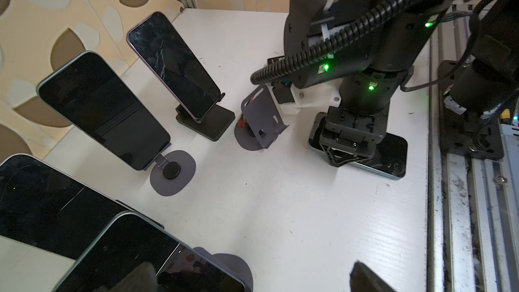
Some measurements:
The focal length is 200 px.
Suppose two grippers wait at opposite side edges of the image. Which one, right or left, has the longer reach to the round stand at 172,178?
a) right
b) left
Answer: a
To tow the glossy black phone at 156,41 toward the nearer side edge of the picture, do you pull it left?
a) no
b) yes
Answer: b
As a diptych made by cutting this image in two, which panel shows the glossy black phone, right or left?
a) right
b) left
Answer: b
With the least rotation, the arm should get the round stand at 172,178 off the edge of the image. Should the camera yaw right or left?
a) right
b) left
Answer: a
